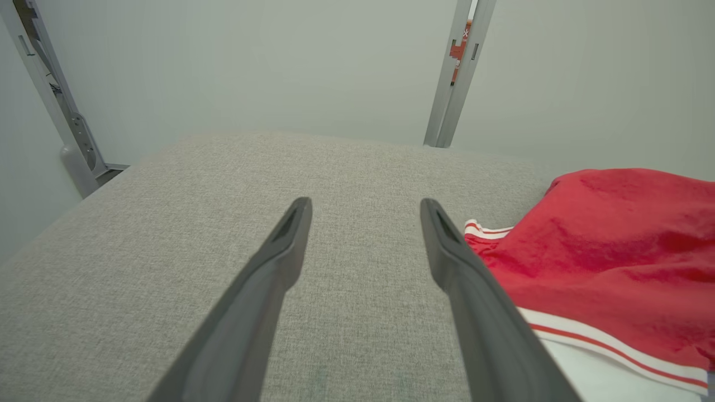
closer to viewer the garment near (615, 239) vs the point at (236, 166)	The garment near (615, 239).
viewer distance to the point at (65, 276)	19.4 cm.
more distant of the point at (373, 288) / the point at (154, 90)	The point at (154, 90).
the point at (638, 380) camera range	16.0 cm.
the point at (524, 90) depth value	66.1 cm.
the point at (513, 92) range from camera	66.5 cm.
